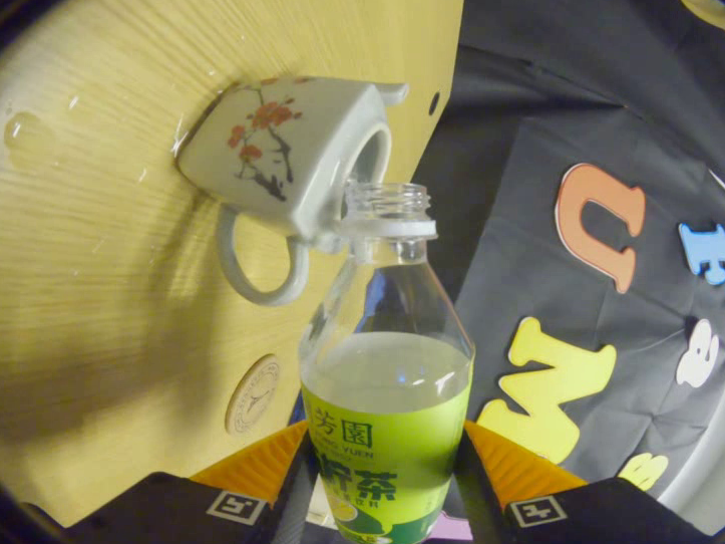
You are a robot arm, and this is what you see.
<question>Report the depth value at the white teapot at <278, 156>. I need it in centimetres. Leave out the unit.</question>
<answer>8.7</answer>
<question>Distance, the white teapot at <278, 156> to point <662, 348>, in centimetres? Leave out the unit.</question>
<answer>104.4</answer>
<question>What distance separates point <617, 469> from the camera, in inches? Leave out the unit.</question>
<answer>21.2</answer>
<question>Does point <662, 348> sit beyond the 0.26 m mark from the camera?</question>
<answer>yes</answer>
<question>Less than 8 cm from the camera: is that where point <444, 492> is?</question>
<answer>no</answer>
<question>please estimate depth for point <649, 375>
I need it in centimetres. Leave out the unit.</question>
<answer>57.7</answer>
